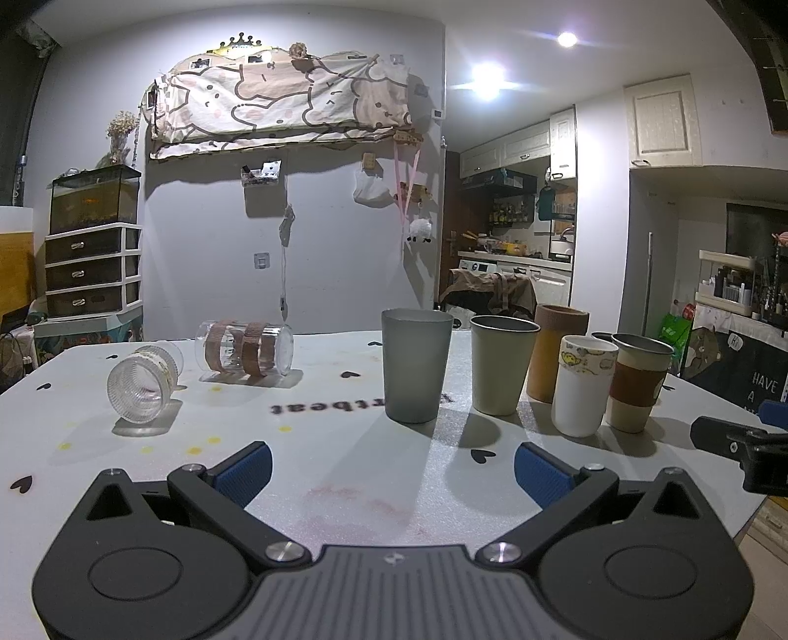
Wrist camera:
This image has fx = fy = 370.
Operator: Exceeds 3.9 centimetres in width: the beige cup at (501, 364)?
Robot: yes
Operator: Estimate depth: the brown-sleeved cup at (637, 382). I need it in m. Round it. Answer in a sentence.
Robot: From where the picture was taken, the brown-sleeved cup at (637, 382) is about 0.34 metres away.
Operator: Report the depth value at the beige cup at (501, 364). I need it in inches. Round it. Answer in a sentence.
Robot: The beige cup at (501, 364) sits 15 inches from the camera.
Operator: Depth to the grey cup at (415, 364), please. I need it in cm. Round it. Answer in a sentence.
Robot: The grey cup at (415, 364) sits 36 centimetres from the camera.
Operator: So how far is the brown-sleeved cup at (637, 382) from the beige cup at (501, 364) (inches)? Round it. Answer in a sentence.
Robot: The estimated distance from the beige cup at (501, 364) to the brown-sleeved cup at (637, 382) is 6 inches.
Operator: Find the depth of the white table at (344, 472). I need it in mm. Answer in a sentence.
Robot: The distance between the lens and the white table at (344, 472) is 293 millimetres.
